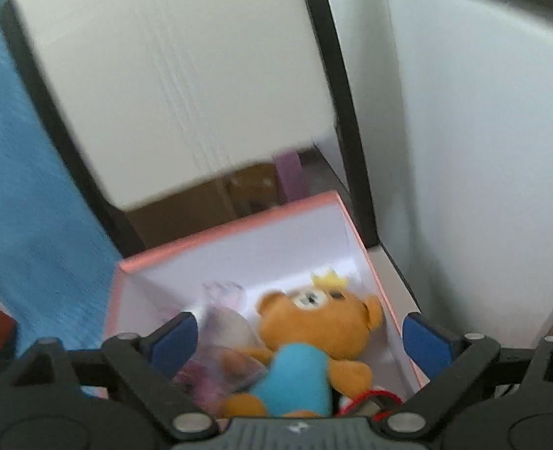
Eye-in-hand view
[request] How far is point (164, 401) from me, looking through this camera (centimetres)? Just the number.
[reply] 6
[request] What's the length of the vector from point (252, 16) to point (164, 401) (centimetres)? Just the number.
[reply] 34
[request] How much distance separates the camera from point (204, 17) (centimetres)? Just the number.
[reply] 30
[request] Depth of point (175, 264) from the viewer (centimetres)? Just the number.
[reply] 44
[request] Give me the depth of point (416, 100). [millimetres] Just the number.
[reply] 384
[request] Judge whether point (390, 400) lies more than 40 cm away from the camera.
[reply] nope
